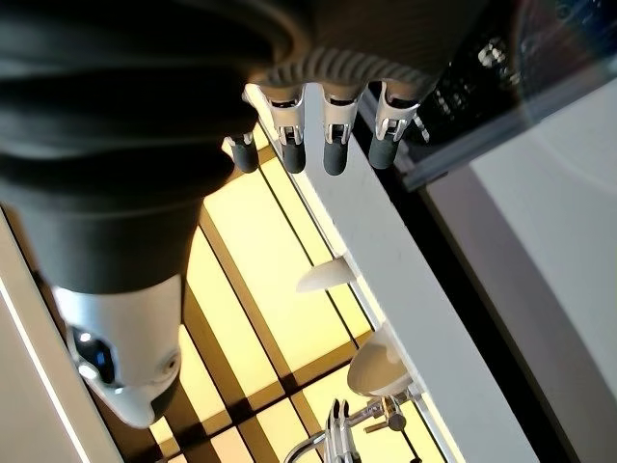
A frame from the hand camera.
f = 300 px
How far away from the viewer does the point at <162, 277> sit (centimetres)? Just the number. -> 7.0
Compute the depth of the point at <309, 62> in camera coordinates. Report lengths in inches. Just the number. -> 2.7
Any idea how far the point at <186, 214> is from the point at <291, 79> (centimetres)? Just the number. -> 4.3
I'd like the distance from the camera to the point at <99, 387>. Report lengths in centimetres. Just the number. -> 8.4
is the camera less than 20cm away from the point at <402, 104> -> Yes
